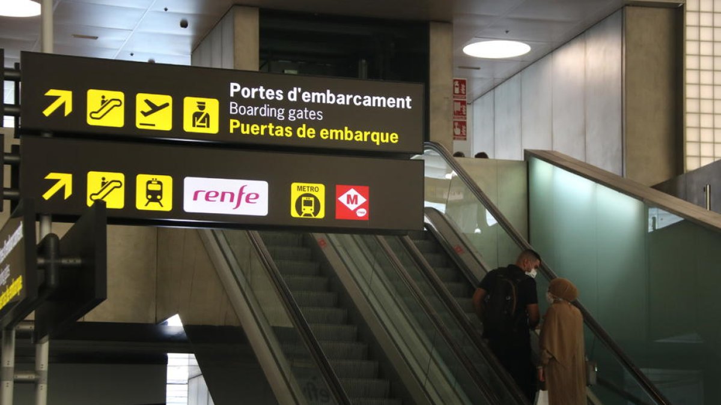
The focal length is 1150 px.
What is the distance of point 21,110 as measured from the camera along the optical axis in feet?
19.8

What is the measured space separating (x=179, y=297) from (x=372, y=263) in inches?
126

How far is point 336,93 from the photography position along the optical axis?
260 inches

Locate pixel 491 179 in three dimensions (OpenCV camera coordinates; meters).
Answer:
(1.79, -0.31, 15.72)

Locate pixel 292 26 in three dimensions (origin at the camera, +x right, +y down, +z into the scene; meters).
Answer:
(-1.06, -2.77, 18.00)

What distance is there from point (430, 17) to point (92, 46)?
5.97 m

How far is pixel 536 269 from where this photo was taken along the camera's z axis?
33.7ft

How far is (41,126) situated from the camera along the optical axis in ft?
19.8

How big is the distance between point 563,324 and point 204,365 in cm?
427

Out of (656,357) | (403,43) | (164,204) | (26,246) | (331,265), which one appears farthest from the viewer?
(403,43)

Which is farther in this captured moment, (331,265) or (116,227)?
(116,227)

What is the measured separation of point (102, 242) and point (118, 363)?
17478 mm

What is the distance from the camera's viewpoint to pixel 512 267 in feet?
32.6

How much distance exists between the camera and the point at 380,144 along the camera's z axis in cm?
664

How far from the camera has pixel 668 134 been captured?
17391 millimetres

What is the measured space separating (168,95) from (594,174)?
7.20 m

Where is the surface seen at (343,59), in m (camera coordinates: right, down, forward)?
(-0.28, -2.37, 18.91)

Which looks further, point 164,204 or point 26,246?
point 164,204

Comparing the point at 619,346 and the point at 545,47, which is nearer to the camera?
the point at 619,346

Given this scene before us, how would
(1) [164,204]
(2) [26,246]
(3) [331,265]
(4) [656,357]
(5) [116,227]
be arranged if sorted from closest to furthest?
(2) [26,246] < (1) [164,204] < (4) [656,357] < (3) [331,265] < (5) [116,227]

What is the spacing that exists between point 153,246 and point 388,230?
878 cm

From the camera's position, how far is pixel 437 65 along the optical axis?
1823cm

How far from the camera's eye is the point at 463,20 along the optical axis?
1811 cm
